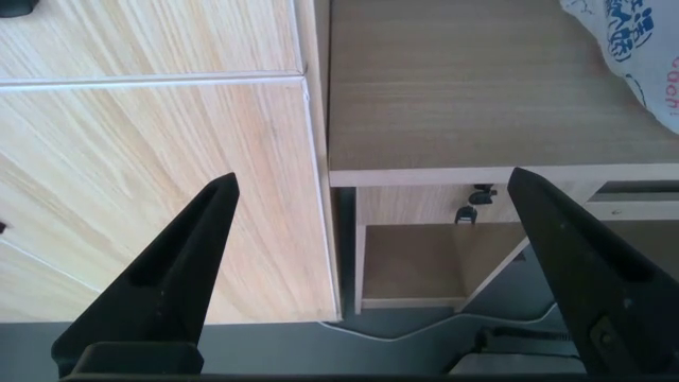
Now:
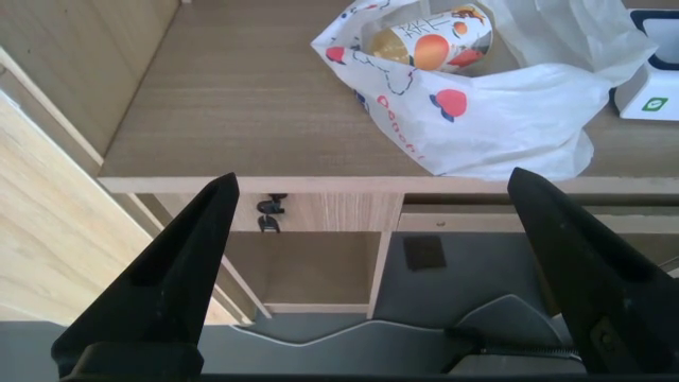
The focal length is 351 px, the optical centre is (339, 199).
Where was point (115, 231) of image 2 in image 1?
[293, 227]
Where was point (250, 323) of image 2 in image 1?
[341, 319]
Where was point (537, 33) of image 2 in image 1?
out of view
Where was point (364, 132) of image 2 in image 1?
[575, 122]
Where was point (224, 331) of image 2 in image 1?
[311, 328]
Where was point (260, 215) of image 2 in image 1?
[463, 206]
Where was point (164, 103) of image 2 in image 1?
[363, 97]
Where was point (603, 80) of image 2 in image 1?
out of view
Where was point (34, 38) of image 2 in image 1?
[318, 33]
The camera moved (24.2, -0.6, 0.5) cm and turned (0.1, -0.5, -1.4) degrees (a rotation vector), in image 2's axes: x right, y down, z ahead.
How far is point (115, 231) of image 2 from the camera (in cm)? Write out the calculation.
Match in image 1: (293, 227)
Lens distortion: small
With the camera's turn undone = (293, 227) rotated by (-0.1, 0.5, 1.4) degrees = (295, 226)
Shift in x = 295 - 115 = 180 px
Pixels from centre = 295 - 339 = -44 px
Depth = (focal length * move right - pixels from centre * move ahead) / shift = (351 * 24.2 - (-44) * 0.5) / 180 = (8494.2 - (-22)) / 180 = 8516.2 / 180 = 47.3 cm
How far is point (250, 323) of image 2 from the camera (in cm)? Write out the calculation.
Match in image 1: (341, 319)
Lens distortion: small
With the camera's turn undone = (341, 319) rotated by (-0.1, 0.5, 1.4) degrees = (341, 320)
Shift in x = 341 - 250 = 91 px
Pixels from centre = 341 - 339 = 2 px
Depth = (focal length * move right - pixels from centre * move ahead) / shift = (351 * 24.2 - 2 * 0.5) / 91 = (8494.2 - 1) / 91 = 8493.2 / 91 = 93.3 cm
